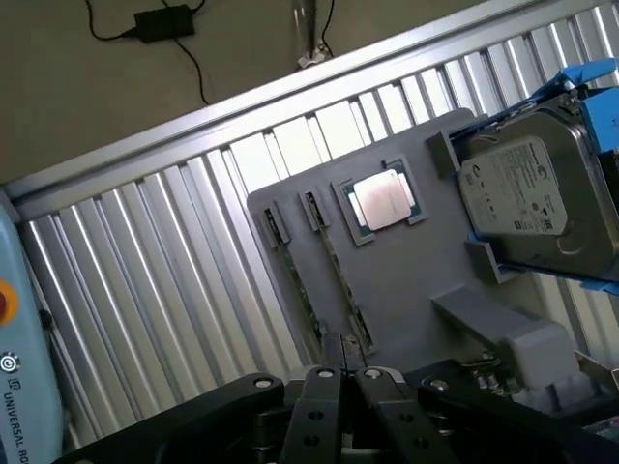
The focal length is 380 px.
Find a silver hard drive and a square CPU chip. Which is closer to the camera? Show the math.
Silver hard drive: at (537, 193), depth ≈ 22.2 cm
Square CPU chip: at (384, 205), depth ≈ 31.1 cm
Compare the depths: 22.2 < 31.1
Answer: silver hard drive
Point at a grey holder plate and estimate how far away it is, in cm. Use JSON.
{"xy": [425, 260], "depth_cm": 32.7}
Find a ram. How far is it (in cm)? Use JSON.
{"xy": [335, 270], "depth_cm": 32.6}
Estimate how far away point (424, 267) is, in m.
0.327
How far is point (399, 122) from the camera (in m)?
0.331
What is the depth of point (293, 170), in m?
0.331
